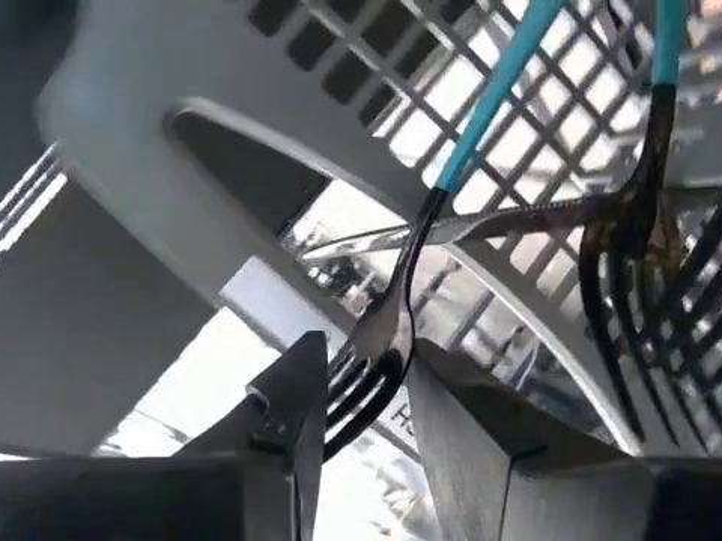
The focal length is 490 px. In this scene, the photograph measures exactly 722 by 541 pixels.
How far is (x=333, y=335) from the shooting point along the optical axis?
4.77 inches

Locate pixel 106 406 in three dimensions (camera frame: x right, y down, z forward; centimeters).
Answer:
(-58.9, 31.4, 108.6)

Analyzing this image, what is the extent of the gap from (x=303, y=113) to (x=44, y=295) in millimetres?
1077

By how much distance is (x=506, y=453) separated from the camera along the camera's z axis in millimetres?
63

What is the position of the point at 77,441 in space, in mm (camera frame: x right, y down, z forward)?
(-655, 394, 1079)

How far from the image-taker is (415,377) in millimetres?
103

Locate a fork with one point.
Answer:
[379,353]

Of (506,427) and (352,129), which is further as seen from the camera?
(352,129)

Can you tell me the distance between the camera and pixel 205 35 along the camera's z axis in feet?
0.365

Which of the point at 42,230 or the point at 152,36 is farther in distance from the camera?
the point at 42,230

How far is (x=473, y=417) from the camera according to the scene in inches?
2.85

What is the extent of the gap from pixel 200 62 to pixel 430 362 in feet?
0.280

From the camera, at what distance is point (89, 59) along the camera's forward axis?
0.105m

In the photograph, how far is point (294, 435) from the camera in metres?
0.062

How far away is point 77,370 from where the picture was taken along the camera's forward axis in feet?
3.411

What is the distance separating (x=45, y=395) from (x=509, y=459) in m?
1.227

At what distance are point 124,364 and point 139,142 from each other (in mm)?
1107

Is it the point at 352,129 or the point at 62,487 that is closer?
the point at 62,487
